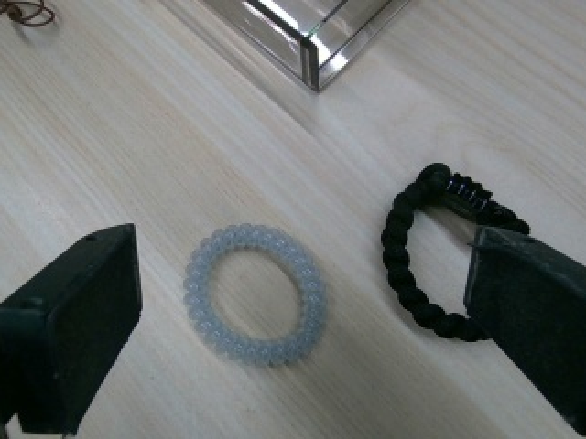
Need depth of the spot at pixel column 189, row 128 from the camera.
I'd estimate 16.2 centimetres.
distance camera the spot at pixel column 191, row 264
Somewhere near 14.4 centimetres.
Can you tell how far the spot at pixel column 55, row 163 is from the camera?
Depth: 16.0 centimetres.
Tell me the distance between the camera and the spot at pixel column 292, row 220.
Approximately 15.2 centimetres.
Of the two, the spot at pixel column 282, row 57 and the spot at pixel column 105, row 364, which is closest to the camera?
Going with the spot at pixel column 105, row 364.
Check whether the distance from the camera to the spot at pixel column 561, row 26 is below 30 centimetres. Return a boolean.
true
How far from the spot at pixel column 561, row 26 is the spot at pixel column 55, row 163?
Approximately 21.5 centimetres.
